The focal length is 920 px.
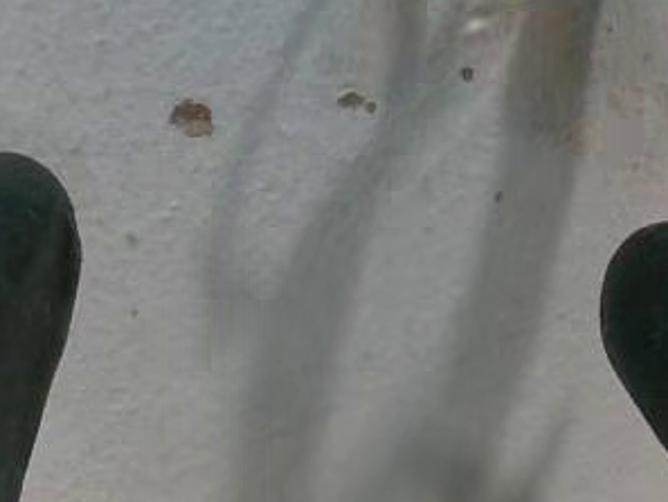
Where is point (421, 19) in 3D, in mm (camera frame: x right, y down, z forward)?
(15, -41, 160)

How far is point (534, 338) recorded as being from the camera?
222 millimetres

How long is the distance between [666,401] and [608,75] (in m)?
0.11

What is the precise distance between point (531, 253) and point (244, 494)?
0.08 metres

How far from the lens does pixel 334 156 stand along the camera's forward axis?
0.17 m

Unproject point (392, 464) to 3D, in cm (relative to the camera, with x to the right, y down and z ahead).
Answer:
(1.3, 5.0, 22.0)

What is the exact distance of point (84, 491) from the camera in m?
0.18

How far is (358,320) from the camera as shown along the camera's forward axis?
0.19m

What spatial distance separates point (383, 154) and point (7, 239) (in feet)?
0.33

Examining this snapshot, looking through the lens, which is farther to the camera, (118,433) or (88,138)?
(118,433)

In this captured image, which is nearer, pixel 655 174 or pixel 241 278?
pixel 241 278

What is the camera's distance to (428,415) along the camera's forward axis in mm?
218

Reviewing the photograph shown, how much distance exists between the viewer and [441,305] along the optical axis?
20.1 centimetres

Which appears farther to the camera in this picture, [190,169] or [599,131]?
[599,131]

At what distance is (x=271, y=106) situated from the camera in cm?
15.5

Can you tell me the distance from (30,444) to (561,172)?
140 mm

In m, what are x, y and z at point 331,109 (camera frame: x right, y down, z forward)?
(-0.001, -0.025, 0.162)

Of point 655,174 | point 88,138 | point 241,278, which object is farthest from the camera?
point 655,174

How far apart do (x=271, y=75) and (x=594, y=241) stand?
0.10 meters

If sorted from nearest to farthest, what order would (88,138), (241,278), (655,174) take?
(88,138)
(241,278)
(655,174)

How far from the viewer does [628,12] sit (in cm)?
18.4

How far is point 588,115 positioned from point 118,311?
105 millimetres

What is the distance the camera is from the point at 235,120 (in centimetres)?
15.3
